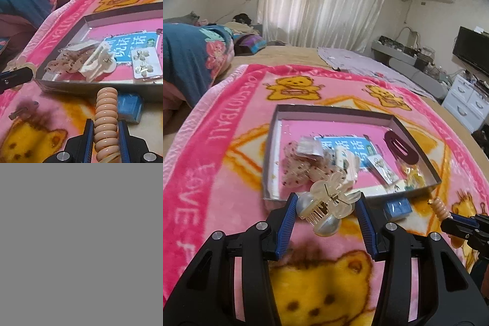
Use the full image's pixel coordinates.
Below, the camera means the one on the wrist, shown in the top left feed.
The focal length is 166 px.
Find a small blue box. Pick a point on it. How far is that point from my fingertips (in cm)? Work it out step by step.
Where the fingertips would meet: pixel (106, 129), depth ≈ 12.9 cm
Small blue box: pixel (129, 107), depth ≈ 18.6 cm
Forward = object depth − fingertip depth = 18.6 − 12.9 = 5.7 cm
Right of the fingertips ≈ 2.6 cm
Down from the fingertips ≈ -0.9 cm
Total distance = √(forward² + right² + down²) = √(5.7² + 2.6² + (-0.9)²) = 6.3 cm
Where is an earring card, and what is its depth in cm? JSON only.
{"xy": [145, 63], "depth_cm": 23.6}
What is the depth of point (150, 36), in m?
0.291
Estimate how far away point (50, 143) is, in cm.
21.5
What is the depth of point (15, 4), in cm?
48.0
